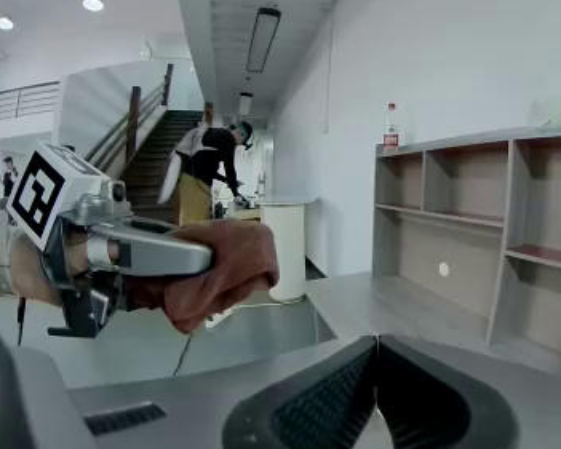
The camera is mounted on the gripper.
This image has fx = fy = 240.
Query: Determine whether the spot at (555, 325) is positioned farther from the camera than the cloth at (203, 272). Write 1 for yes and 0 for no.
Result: 1
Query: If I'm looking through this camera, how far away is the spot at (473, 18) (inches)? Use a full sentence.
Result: Along the camera's viewing axis, the spot at (473, 18) is 19.7 in out.
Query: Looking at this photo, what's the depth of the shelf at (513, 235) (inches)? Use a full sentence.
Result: The estimated depth of the shelf at (513, 235) from the camera is 15.9 in.
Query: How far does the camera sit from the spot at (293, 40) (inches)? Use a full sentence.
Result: The depth of the spot at (293, 40) is 96.6 in.
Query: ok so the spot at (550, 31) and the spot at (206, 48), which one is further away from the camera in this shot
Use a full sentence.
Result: For the spot at (550, 31) versus the spot at (206, 48), the deeper object is the spot at (206, 48).
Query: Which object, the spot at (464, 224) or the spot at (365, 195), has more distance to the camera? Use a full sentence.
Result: In terms of distance to the camera, between the spot at (464, 224) and the spot at (365, 195) the larger belongs to the spot at (365, 195).
